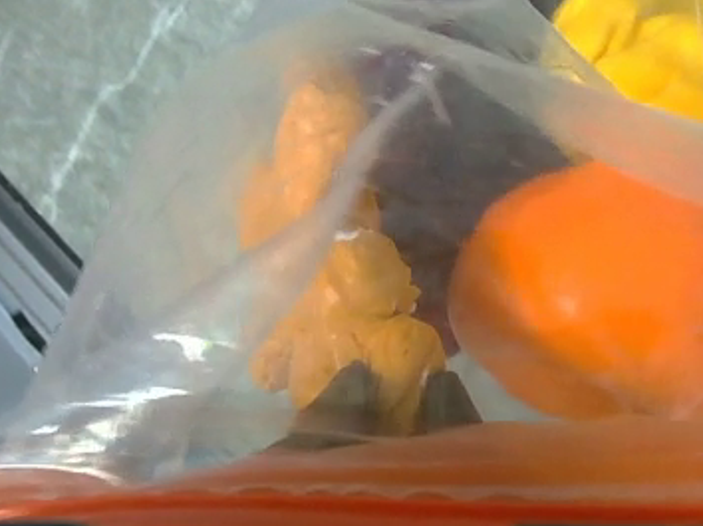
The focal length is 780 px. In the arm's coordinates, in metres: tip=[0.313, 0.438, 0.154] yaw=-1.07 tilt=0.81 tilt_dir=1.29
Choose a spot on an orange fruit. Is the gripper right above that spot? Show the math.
Orange fruit: at (606, 298)
Where the gripper would land: (485, 336)
Error right in the image ≈ 0.023 m
Error up in the image ≈ 0.011 m
Image right, in the arm's axes = (cos(yaw), sin(yaw)) = (cos(-1.07), sin(-1.07)) = (0.480, -0.877)
Image up, in the arm's axes = (-sin(yaw), cos(yaw)) = (0.877, 0.480)
Move = error right × image right + error up × image up = 0.023 × (0.480, -0.877) + 0.011 × (0.877, 0.480) = (0.021, -0.015) m
New position = tip + move = (0.313, 0.438) + (0.021, -0.015) = (0.334, 0.423) m
Length of the move = √(0.021² + (-0.015)²) = 0.026 m
Lined up (within 0.02 m)? 0.026 ≥ 0.02, so no
